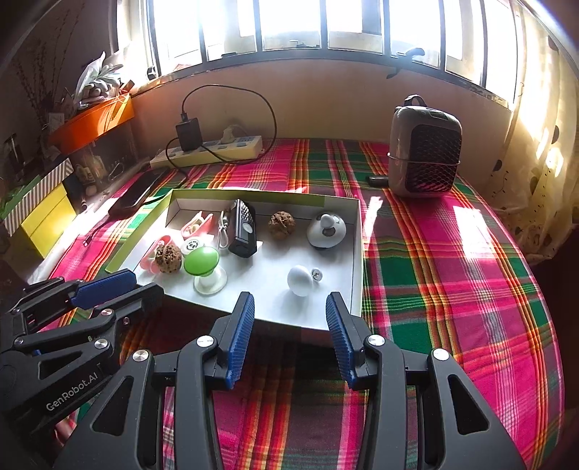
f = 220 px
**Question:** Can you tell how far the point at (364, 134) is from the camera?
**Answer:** About 17.9 inches

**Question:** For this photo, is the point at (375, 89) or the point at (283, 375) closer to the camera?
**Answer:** The point at (283, 375)

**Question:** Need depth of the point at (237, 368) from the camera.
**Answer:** About 2.9 inches

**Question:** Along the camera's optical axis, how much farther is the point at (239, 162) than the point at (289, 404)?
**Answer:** About 10.8 inches

